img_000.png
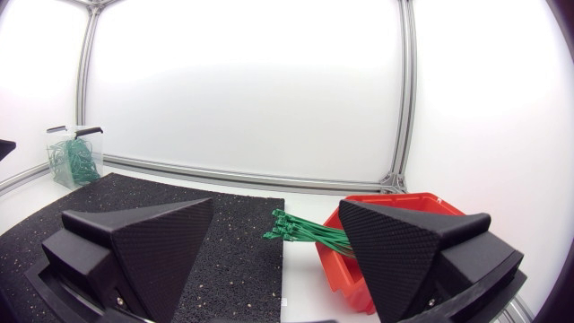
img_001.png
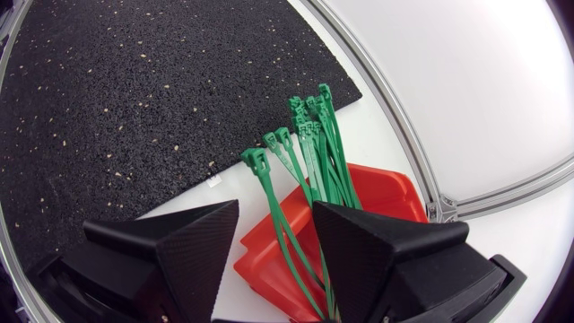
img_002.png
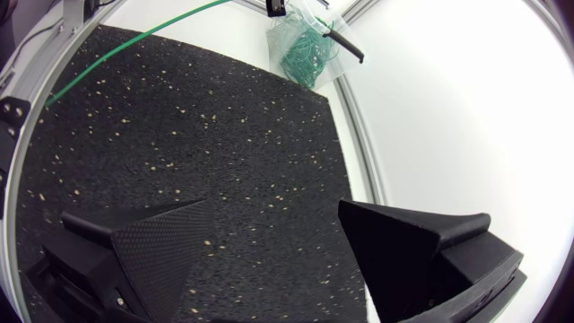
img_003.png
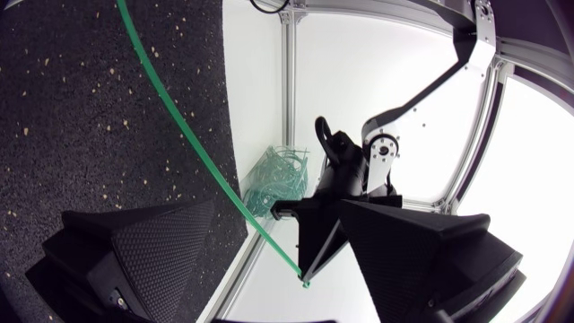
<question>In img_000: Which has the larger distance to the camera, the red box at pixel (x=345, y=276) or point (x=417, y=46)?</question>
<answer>point (x=417, y=46)</answer>
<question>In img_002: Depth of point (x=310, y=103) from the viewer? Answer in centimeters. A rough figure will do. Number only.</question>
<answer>47</answer>
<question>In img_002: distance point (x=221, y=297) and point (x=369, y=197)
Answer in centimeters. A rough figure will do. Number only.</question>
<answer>40</answer>
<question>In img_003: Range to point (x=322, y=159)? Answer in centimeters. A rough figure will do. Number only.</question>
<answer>65</answer>
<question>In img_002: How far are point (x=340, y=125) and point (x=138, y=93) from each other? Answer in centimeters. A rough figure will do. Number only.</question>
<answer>48</answer>
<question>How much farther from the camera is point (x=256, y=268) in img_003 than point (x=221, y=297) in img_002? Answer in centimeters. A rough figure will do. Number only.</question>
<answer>39</answer>
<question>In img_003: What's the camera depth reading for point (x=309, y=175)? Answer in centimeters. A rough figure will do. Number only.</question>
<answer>70</answer>
